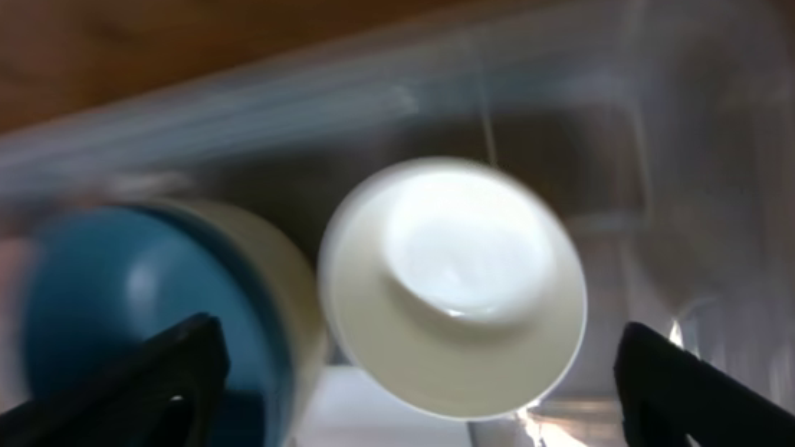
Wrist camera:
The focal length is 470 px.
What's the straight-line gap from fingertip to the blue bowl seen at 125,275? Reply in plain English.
Estimated at 10.3in.
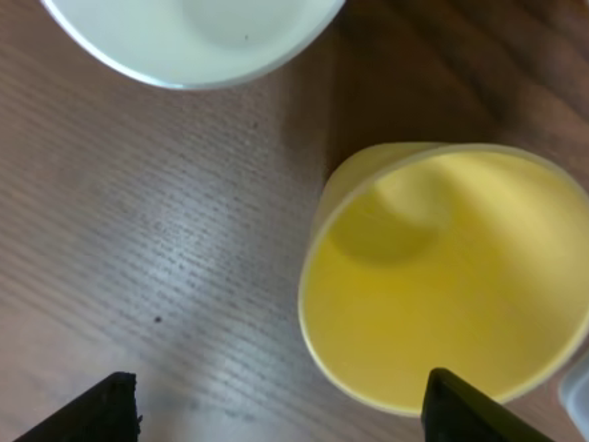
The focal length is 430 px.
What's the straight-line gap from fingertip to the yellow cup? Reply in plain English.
Estimated at 4.0in.
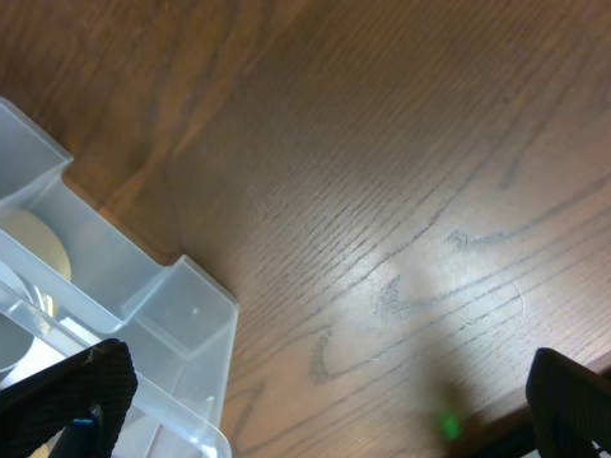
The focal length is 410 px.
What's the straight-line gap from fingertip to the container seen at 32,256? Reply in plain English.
Estimated at 7.7in.
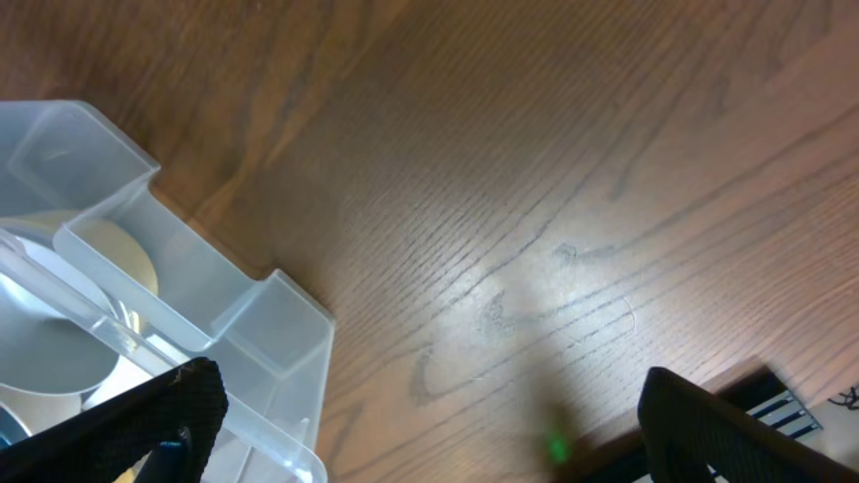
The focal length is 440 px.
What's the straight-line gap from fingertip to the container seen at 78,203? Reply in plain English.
Estimated at 12.6in.
